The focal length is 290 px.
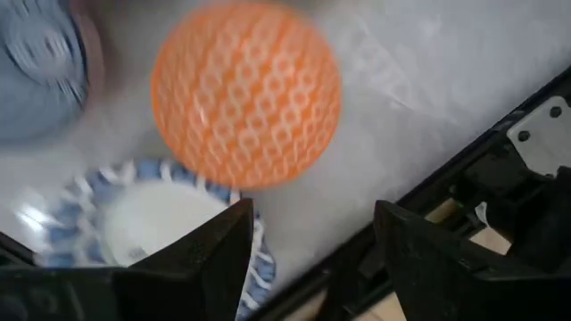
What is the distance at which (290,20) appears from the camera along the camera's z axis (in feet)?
0.614

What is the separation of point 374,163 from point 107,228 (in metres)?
0.274

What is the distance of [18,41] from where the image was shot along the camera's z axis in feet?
0.614

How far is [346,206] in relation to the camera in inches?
12.30

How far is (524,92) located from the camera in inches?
11.54

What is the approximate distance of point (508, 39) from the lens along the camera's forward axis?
263 millimetres

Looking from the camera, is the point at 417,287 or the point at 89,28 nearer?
the point at 417,287

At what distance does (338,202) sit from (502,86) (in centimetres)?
20.1

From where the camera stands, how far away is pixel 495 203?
21.1 centimetres

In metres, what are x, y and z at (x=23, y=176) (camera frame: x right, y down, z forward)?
(-0.232, 0.012, 0.252)

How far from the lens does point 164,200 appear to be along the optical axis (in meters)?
0.274

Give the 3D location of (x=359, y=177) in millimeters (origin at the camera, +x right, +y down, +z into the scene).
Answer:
(77, 17, 302)

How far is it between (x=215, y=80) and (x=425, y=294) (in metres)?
0.176

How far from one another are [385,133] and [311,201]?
10.2 centimetres

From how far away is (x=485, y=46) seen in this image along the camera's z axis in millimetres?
263

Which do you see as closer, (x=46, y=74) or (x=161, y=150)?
(x=46, y=74)

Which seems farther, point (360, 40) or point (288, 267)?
point (288, 267)

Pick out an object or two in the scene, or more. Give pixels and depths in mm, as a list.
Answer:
- orange-red bowl [245, 93]: 204 mm
